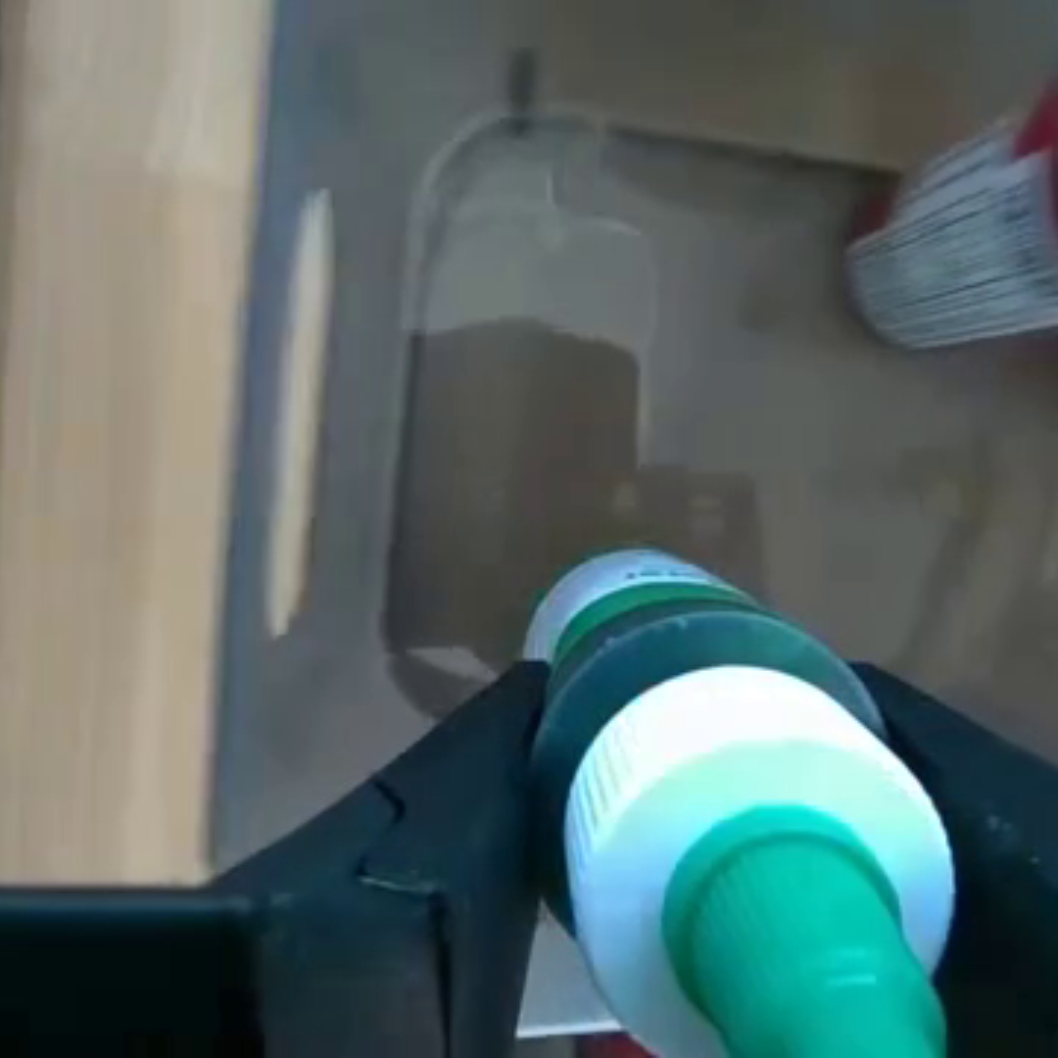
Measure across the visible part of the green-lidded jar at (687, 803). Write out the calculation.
Actual size ≈ 3.1 cm
Opposite edges: (539, 807), (927, 799)
Size in pixels = √((927 - 539)² + (807 - 799)²) = 388 px
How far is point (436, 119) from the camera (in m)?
0.175
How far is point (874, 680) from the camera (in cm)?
9.9
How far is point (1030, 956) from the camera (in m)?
0.064
